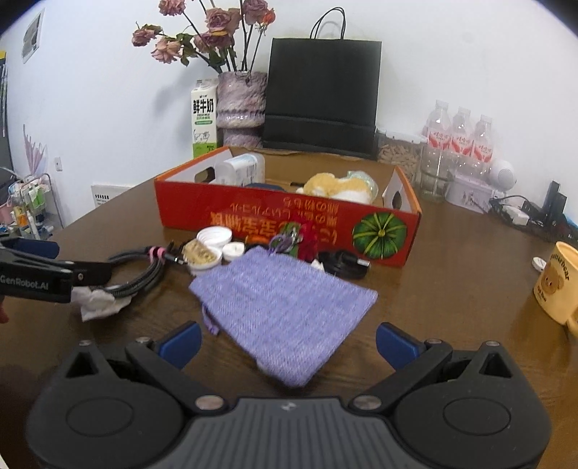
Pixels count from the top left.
Q: between the point at (201, 69) and the point at (418, 318) which is further from camera
A: point at (201, 69)
Q: How much farther away does the point at (231, 125) sit than the point at (468, 312)? Measure in centimeters. Number only.
A: 34.7
Q: Find out if the point at (486, 134) is farther than 30 cm from the camera
(yes/no)
A: Yes.
Q: Which of the point at (86, 119) or the point at (372, 180) is the shorter distance from the camera?
A: point at (372, 180)
Q: How far apart, point to point, are the point at (418, 318) and the point at (372, 180)? Measure in centimeters. Number only.
A: 25.5
Q: Quick check: how far is the point at (231, 125) from the point at (468, 312)? Measure in centimeters. Number only.
A: 61.5
